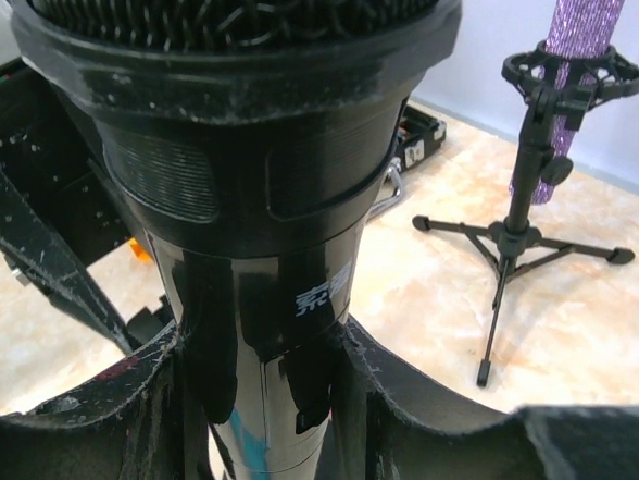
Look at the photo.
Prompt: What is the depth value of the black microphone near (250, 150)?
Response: approximately 5.9 centimeters

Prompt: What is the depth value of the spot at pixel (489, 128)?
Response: approximately 65.1 centimeters

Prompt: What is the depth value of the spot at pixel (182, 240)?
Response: approximately 7.4 centimeters

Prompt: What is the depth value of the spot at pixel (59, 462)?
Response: approximately 4.5 centimeters

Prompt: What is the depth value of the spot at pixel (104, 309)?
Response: approximately 18.3 centimeters

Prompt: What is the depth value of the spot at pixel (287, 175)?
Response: approximately 6.4 centimeters

